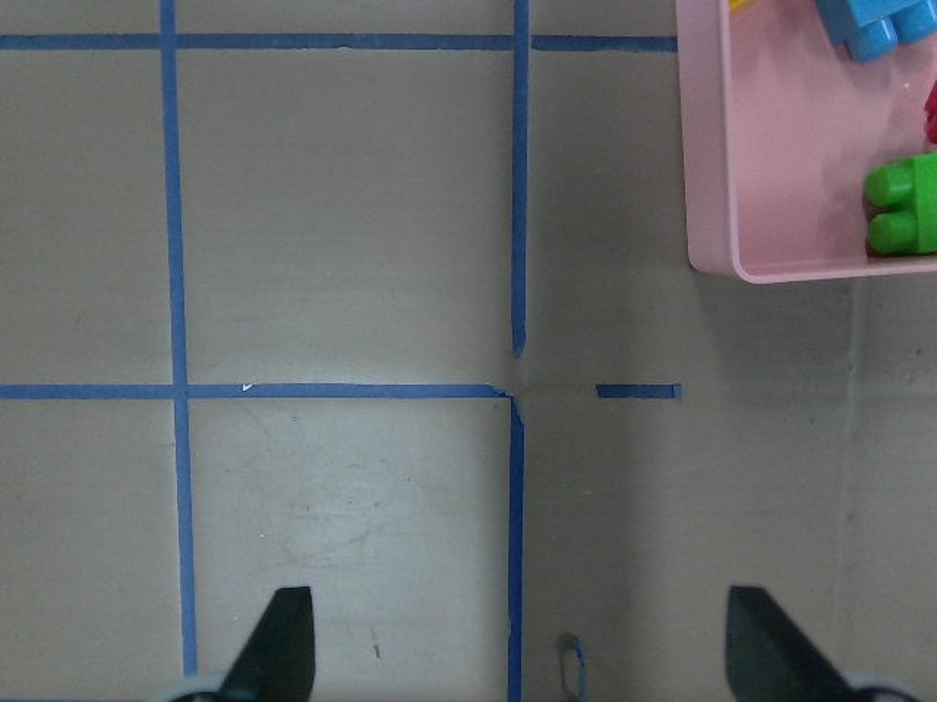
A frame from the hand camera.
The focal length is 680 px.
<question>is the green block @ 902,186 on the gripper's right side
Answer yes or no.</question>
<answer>yes</answer>
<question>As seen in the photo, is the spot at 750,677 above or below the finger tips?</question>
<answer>below</answer>
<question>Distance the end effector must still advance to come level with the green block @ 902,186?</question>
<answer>11.7in</answer>
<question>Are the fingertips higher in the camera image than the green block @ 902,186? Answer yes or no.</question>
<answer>no</answer>
